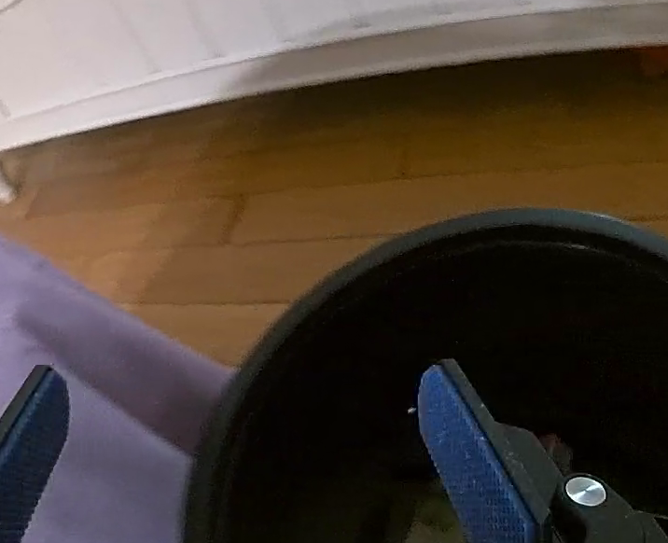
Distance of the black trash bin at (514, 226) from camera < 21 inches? yep
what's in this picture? a gripper with blue pads is over a round black bin on a wooden floor, with purple fabric on the left and a white piece of furniture or panel at the top.
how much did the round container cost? i can't tell its price from a photo.
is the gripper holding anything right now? no, it looks empty
